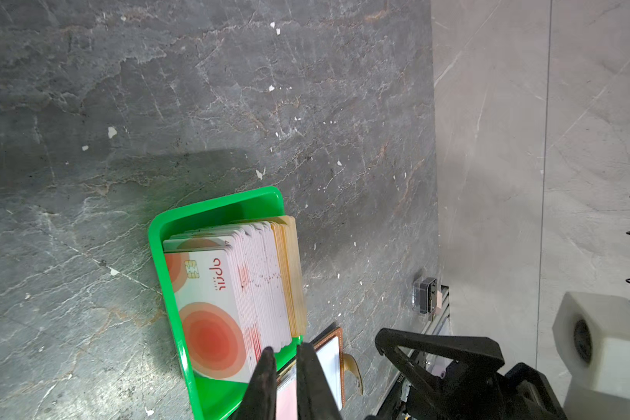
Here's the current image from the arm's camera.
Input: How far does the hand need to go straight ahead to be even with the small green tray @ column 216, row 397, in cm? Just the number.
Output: 4.4
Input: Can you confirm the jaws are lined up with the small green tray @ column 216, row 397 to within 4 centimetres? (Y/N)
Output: N.
